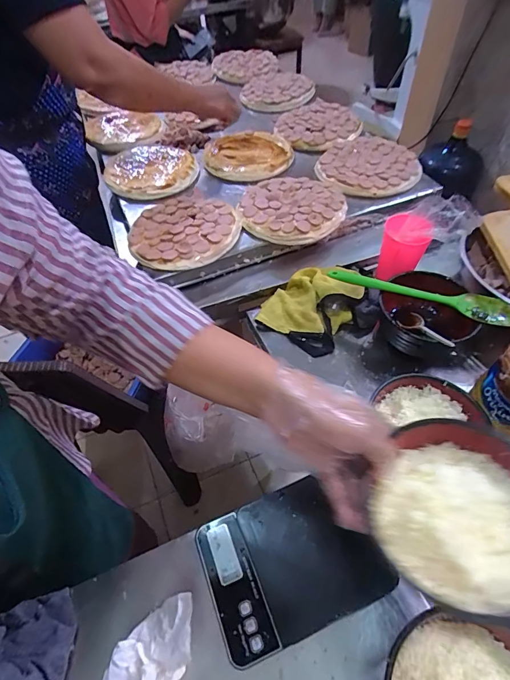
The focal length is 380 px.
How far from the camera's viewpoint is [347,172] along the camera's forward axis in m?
0.766

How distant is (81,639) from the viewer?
37.8 cm

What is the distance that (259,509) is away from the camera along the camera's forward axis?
423mm

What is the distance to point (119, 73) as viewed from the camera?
622 mm

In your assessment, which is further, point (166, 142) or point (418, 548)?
point (166, 142)

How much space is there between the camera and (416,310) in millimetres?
619

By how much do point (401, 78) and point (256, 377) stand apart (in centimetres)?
216.5

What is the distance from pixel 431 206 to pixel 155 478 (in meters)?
1.023

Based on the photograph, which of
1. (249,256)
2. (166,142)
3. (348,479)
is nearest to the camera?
(348,479)

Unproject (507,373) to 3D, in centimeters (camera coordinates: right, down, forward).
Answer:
(30.8, 4.1, 46.6)

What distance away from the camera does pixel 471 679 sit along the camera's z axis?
0.306m

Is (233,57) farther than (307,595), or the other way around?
(233,57)

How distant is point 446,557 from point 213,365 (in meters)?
0.225

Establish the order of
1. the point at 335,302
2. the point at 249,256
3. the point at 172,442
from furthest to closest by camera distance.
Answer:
1. the point at 172,442
2. the point at 249,256
3. the point at 335,302

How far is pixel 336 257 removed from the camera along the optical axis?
2.301ft

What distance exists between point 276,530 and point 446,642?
17.2 cm

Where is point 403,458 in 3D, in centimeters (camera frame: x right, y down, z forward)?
(13.3, 10.7, 34.3)

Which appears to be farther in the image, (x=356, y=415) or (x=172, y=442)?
(x=172, y=442)

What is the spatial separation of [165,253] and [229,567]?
466 millimetres

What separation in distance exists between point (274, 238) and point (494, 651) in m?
0.585

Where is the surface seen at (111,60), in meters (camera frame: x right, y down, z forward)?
(-0.230, -0.449, 0.614)

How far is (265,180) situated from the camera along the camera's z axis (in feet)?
2.518

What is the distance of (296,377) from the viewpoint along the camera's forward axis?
0.995 feet
